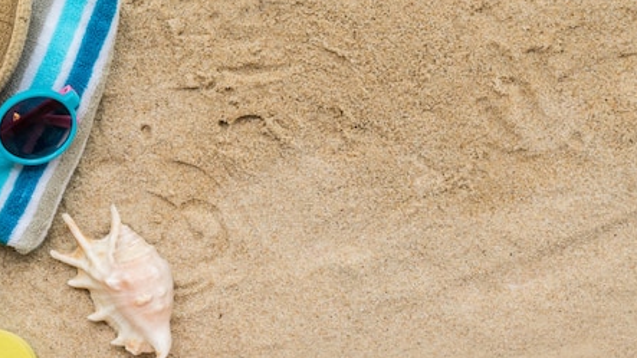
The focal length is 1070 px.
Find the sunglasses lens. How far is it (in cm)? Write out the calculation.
Pixel: (35, 128)
Edge pixels: (0, 140), (71, 115)
Span in pixels = √((71 - 0)² + (140 - 115)²) = 75 px
Physical span ≈ 4.9 cm
Depth = focal length × physical span / span in pixels = 1070 × 4.9 / 75 = 69.9 cm
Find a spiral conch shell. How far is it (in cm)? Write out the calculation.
Pixel: (125, 286)
Edge pixels: (68, 214), (167, 354)
Span in pixels = √((167 - 68)² + (354 - 214)²) = 171 px
Physical span ≈ 11.7 cm
Depth = focal length × physical span / span in pixels = 1070 × 11.7 / 171 = 73.2 cm
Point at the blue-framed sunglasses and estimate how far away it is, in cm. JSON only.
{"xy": [6, 140], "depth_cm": 70.8}
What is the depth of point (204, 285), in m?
0.745
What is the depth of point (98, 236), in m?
0.746
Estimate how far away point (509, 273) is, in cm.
73.8
